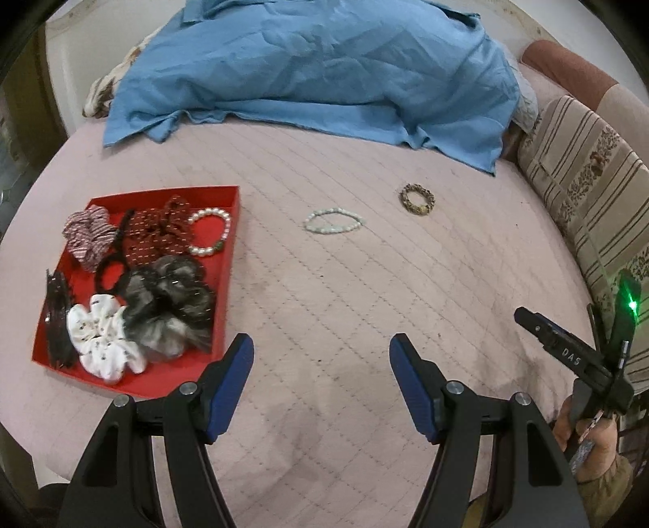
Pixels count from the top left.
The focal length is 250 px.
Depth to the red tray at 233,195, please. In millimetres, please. ~276 mm
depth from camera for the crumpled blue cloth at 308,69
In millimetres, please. ~364 mm
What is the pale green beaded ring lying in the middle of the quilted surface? It looks like a beaded bracelet.
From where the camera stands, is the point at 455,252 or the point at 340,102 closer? The point at 455,252
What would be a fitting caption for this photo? Robot grippers face a quilted surface holding hair accessories and bracelets.
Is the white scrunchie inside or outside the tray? Inside
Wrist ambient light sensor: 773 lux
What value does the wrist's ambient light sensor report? 773 lux
